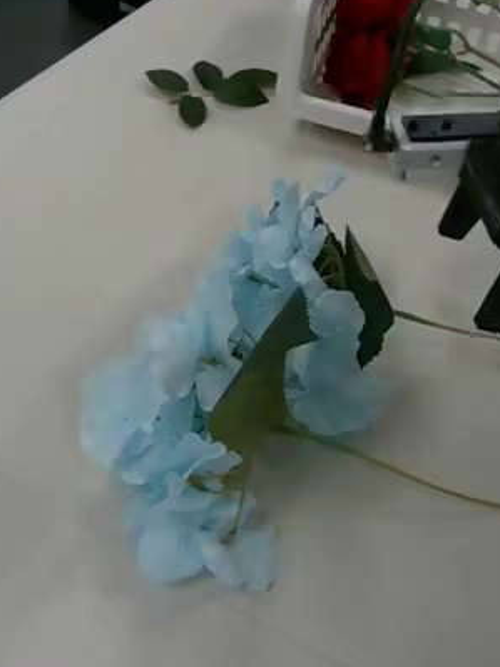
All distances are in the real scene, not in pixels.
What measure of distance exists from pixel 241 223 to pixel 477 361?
217 mm

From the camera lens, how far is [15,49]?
6.735 feet

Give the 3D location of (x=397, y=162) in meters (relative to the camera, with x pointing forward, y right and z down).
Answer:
(0.384, 0.088, -0.102)

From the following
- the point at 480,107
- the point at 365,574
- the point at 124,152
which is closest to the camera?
the point at 365,574

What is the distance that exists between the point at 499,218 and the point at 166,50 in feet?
1.54

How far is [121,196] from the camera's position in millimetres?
547

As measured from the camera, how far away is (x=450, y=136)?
372 mm

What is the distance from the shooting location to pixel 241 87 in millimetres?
665

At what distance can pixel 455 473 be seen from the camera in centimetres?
42.8

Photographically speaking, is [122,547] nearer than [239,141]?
Yes

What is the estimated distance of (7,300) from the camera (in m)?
0.47

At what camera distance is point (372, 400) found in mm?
403

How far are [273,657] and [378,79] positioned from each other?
519 mm

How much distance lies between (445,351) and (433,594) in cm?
17.9

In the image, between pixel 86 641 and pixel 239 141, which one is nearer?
pixel 86 641

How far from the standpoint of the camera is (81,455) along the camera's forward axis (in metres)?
0.40

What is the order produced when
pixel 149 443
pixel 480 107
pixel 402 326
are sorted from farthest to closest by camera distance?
pixel 480 107 > pixel 402 326 > pixel 149 443

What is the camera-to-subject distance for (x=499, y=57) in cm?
75.6

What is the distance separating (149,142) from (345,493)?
36.6 centimetres

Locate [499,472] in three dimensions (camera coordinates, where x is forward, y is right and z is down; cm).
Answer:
(43.3, 16.2, 9.0)

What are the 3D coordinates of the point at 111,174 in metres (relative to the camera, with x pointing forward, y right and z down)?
(0.564, -0.121, -0.139)

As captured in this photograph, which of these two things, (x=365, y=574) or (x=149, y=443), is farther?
(x=365, y=574)
